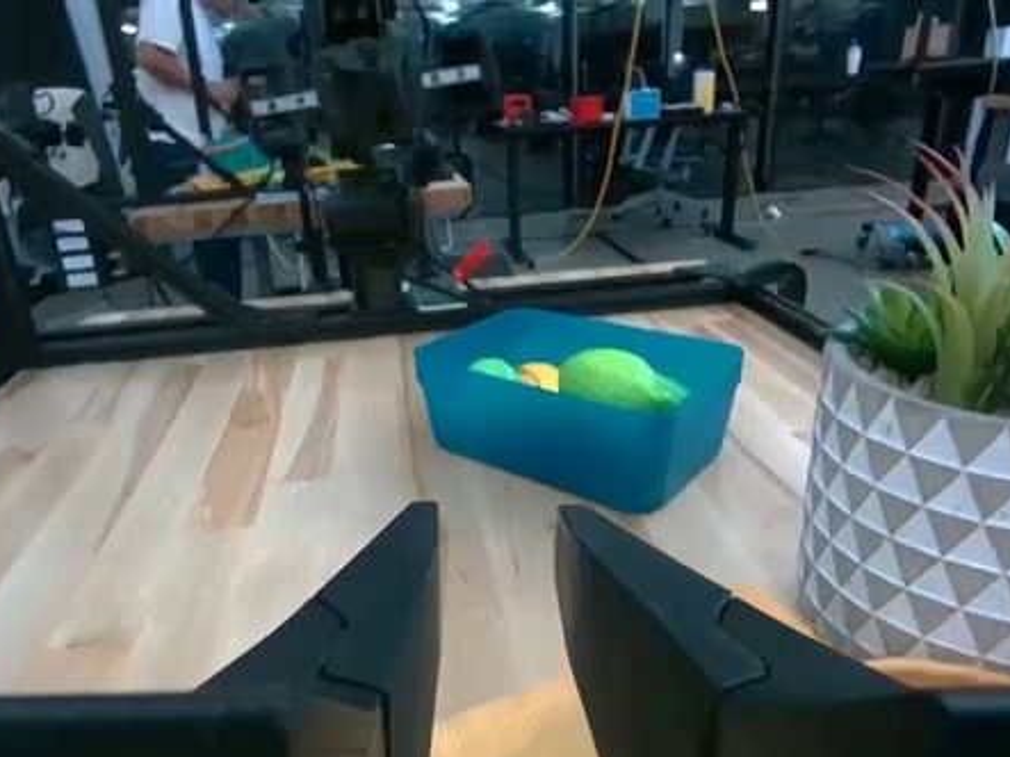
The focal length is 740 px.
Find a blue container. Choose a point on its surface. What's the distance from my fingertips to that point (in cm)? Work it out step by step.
Where the fingertips would meet: at (517, 535), depth ≈ 10.9 cm
Blue container: at (614, 454), depth ≈ 41.4 cm
Ahead = object depth - fingertip depth = 41.4 - 10.9 = 30.5 cm
Right of the fingertips ≈ 8.4 cm
Down from the fingertips ≈ 0.7 cm
Distance = √(ahead² + right² + down²) = √(30.5² + 8.4² + 0.7²) = 31.6 cm
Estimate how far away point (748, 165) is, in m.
4.615
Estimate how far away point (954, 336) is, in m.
0.251
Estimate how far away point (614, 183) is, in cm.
479.6
